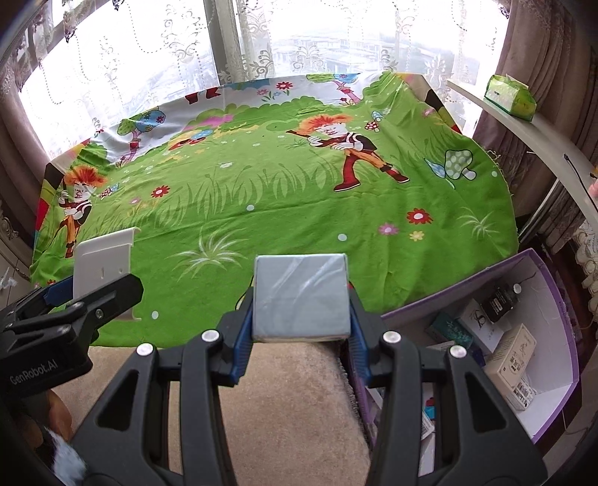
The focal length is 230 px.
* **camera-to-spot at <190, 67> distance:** 47.4 cm.
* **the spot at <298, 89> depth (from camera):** 53.4 cm.
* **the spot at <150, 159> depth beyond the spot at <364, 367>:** 35.9 cm.
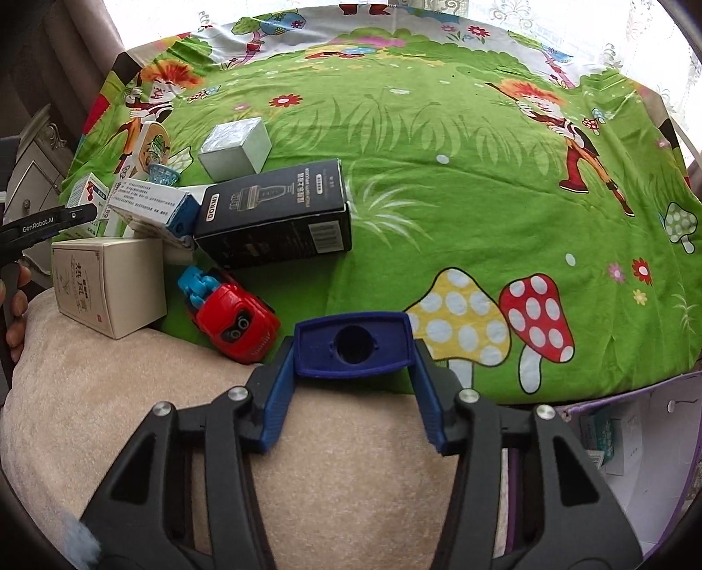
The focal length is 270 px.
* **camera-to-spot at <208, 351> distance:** 12.3 cm.
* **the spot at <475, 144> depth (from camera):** 19.9 cm.
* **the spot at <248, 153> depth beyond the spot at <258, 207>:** 4.5 cm.
